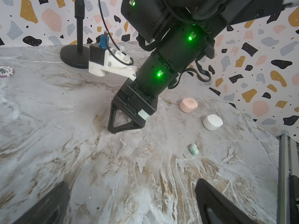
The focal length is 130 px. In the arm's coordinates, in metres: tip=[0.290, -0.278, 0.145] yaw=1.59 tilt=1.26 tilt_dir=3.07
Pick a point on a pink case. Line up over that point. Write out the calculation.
Pink case: at (188, 105)
Where the gripper would land: (105, 221)
Gap right in the picture ≈ 0.212 m
Gap up in the picture ≈ 0.263 m
Picture right, in the arm's axes = (cos(yaw), sin(yaw)) = (cos(1.59), sin(1.59)) = (-0.019, 1.000)
Picture up, in the arm's axes = (-sin(yaw), cos(yaw)) = (-1.000, -0.019)
Move = gap right * picture right + gap up * picture up = 0.212 * (-0.019, 1.000) + 0.263 * (-1.000, -0.019) = (-0.267, 0.207) m
New position = tip + move = (0.290, -0.278) + (-0.267, 0.207) = (0.023, -0.071) m
Distance to move = sqrt((-0.267)^2 + 0.207^2) = 0.338 m
Lined up before the move (within 0.02 m)? 0.338 >= 0.02, so no
